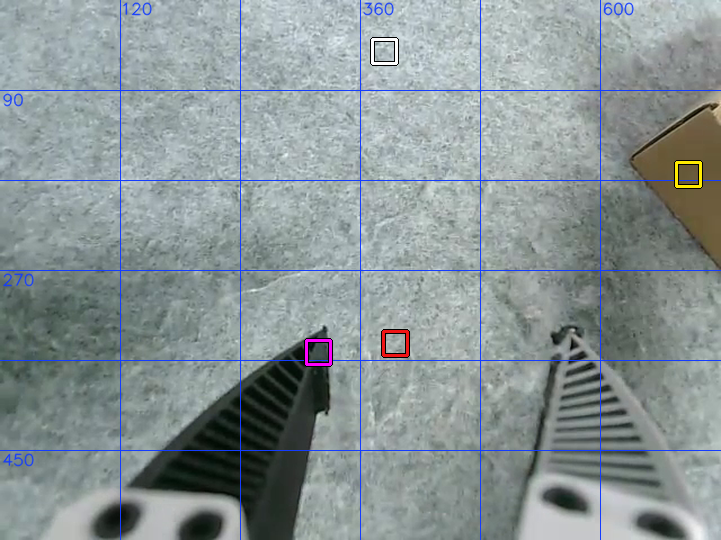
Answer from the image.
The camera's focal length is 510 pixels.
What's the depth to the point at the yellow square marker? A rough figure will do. 251mm
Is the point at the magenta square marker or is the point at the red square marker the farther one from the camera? the point at the red square marker
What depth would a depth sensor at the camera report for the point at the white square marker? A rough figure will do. 254mm
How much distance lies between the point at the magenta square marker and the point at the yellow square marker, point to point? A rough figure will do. 224mm
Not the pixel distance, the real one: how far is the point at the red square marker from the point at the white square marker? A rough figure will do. 147mm
